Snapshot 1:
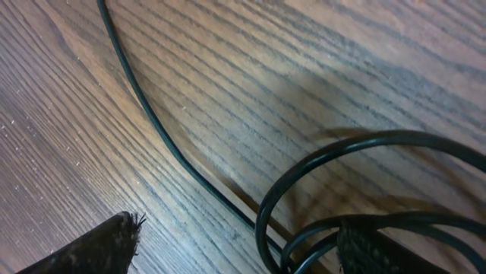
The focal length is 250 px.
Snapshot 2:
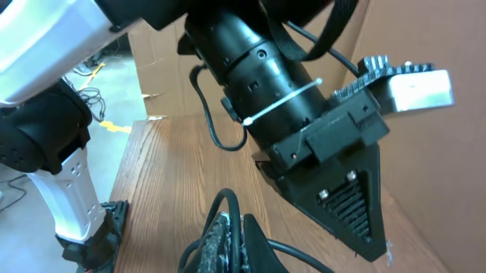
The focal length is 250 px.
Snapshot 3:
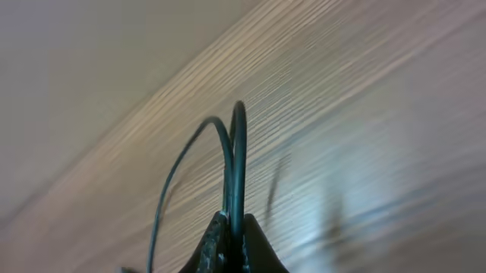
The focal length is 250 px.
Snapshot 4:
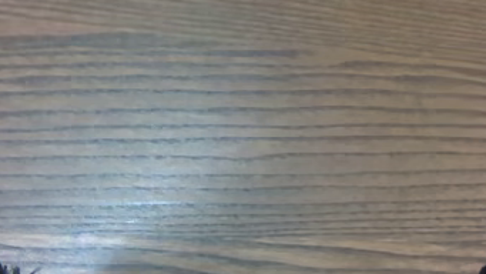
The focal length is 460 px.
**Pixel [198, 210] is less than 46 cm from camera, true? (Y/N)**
Y

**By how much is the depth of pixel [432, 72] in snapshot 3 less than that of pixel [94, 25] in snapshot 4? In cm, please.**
8.3

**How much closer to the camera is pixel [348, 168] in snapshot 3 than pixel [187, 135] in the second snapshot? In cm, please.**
71.4

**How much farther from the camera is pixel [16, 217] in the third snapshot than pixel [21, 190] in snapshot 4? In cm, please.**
15.8

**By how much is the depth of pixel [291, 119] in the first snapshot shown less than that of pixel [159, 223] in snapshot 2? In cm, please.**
49.9

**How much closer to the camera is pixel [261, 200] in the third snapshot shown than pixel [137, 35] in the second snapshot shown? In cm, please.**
56.1

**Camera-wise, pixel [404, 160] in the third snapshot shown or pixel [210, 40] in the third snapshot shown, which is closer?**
pixel [404, 160] in the third snapshot shown

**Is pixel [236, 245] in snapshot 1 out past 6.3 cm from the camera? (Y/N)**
Y

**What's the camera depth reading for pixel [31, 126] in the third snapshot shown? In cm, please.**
30.7

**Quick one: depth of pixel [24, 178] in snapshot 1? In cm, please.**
18.0

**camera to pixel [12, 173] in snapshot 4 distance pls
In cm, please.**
24.8

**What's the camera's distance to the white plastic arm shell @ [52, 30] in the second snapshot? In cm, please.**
17.4

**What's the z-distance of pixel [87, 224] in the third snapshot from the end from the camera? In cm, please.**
41.7

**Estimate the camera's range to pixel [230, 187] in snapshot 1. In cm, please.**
14.0

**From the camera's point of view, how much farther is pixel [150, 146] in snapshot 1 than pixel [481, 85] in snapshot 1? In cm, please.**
4.4

